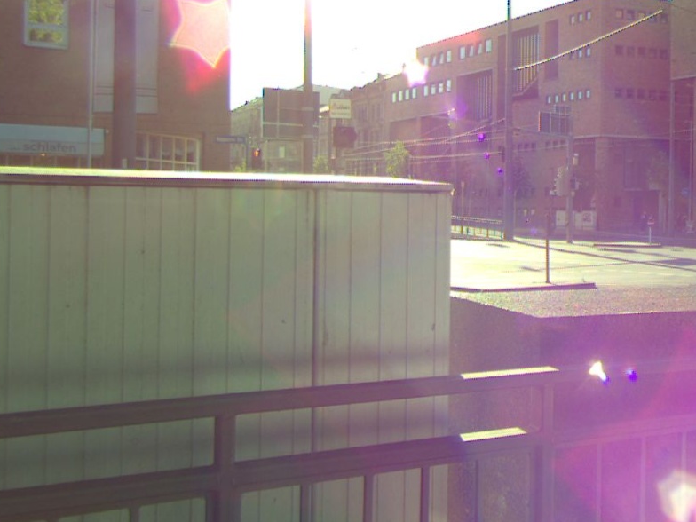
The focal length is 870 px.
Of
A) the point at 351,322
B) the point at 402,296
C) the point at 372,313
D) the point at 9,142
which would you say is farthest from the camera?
the point at 9,142

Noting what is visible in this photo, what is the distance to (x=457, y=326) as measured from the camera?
1136 cm

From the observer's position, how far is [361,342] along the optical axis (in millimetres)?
10312

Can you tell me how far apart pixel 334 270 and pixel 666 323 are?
1311cm

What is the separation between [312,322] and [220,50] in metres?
18.4

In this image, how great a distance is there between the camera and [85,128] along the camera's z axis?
27232 mm

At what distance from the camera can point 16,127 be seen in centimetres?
2672

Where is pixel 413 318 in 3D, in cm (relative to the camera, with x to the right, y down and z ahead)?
(90, 75, 1198)

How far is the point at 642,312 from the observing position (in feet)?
40.4

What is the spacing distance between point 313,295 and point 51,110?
1544 centimetres

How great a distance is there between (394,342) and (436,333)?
0.81m

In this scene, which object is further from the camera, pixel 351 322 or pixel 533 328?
pixel 351 322

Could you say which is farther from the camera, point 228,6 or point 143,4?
point 228,6

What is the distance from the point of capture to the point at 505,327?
36.6 ft

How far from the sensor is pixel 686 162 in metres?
65.0

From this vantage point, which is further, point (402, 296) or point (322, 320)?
point (402, 296)

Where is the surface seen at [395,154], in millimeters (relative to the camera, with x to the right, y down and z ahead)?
(3395, -7246, 62191)

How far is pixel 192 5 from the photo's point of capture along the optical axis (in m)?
28.1

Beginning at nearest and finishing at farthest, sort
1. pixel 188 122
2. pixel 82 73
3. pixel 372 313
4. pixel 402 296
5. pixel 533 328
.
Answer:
1. pixel 533 328
2. pixel 372 313
3. pixel 402 296
4. pixel 82 73
5. pixel 188 122

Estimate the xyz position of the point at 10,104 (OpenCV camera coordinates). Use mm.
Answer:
(-9372, -4338, 26912)

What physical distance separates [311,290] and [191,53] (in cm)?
1470

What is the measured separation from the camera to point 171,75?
28112 millimetres

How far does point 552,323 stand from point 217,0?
66.2 ft
